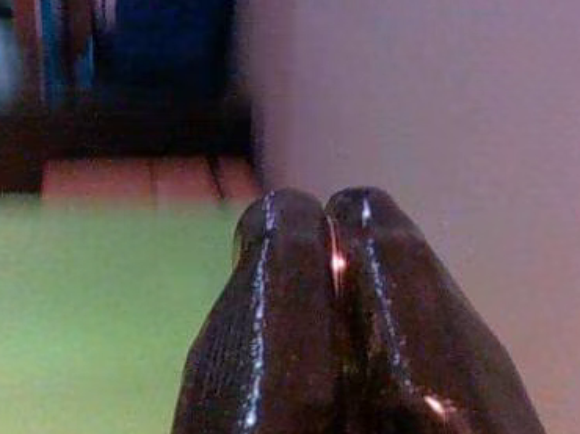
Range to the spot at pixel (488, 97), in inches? It's roughly 15.5 in from the lens.
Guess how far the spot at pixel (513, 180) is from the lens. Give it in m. Roughly 0.374 m.
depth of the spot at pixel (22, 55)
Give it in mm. Maybe 1036 mm.
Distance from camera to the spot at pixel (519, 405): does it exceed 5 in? nope
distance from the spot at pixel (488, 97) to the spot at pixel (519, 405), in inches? ~14.0 in
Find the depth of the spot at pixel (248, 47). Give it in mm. Its depth is about 1002 mm.
